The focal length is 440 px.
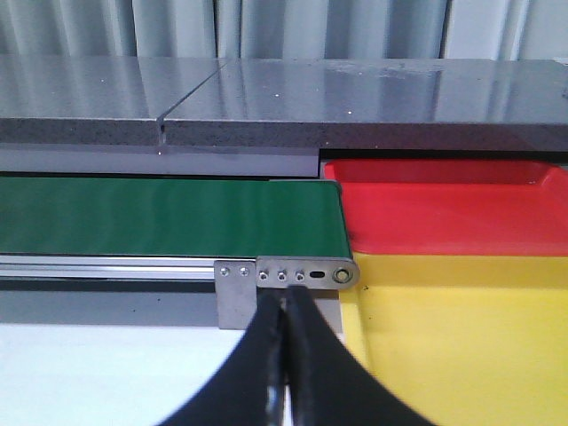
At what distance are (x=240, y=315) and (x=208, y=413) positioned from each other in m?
0.31

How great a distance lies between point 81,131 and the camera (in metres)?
0.62

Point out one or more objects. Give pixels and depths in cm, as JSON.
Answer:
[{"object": "yellow tray", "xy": [461, 336], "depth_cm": 35.7}, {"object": "red tray", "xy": [444, 209], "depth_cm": 56.0}]

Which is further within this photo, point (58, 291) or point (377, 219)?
point (377, 219)

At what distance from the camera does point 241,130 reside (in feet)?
1.99

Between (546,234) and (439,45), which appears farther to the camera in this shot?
(439,45)

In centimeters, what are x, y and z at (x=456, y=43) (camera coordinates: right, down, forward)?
(45.4, -41.1, 114.0)

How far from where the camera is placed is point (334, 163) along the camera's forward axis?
62.2 cm

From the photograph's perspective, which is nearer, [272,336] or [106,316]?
[272,336]

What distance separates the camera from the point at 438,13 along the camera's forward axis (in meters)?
1.13

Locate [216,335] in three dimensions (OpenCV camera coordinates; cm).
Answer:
(-5.3, 11.0, 36.4)

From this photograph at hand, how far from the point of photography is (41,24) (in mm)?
1205

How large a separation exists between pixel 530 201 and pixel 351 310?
370 millimetres

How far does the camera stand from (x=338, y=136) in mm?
597

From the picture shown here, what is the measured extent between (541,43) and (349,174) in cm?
83.5

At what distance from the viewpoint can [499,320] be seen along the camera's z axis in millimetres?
373

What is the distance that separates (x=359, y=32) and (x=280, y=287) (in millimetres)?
1000

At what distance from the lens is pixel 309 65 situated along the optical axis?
3.413 feet
